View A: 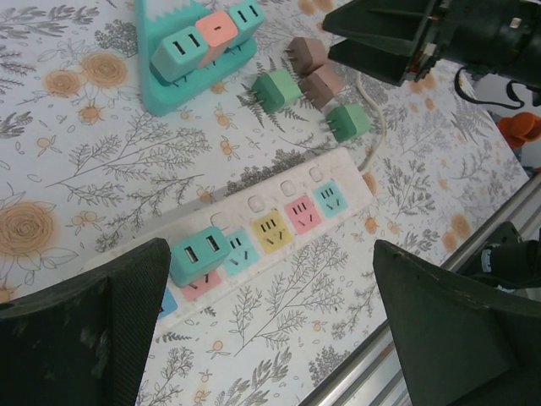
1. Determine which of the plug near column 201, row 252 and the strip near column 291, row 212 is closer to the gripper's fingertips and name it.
plug
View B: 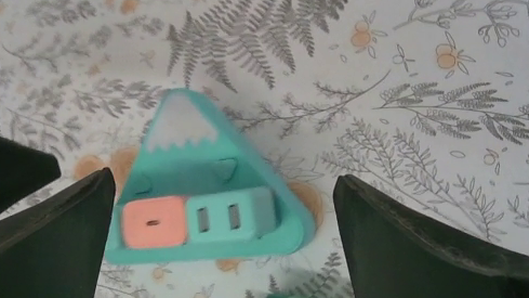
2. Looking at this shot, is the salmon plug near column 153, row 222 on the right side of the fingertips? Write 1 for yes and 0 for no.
0
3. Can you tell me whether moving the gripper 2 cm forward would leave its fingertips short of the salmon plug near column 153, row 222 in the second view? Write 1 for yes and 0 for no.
1
